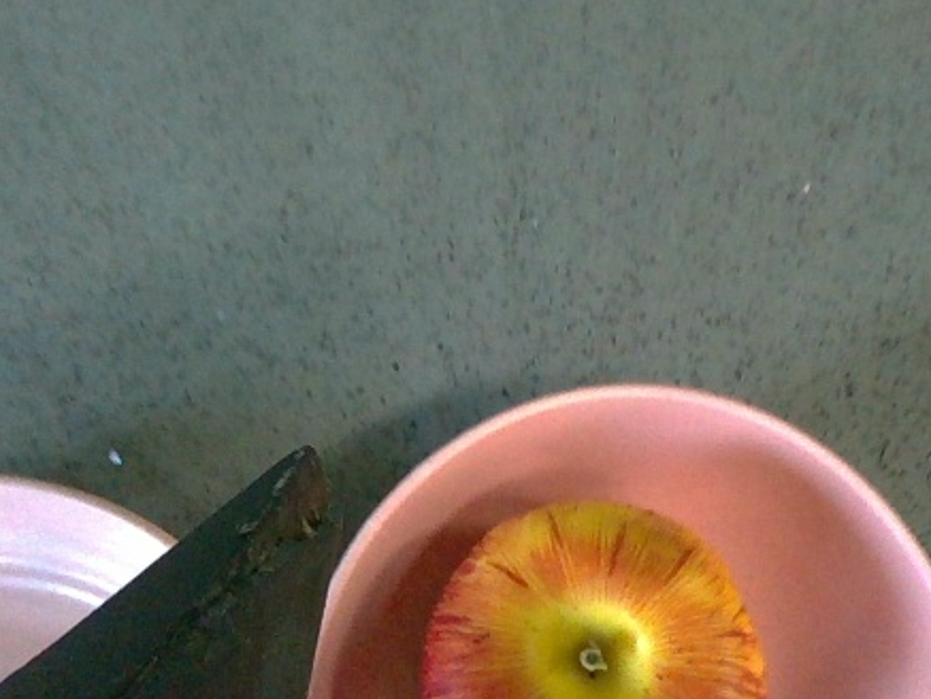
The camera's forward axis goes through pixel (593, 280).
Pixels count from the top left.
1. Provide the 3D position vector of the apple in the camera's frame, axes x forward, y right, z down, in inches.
6.3, 0.0, 2.7
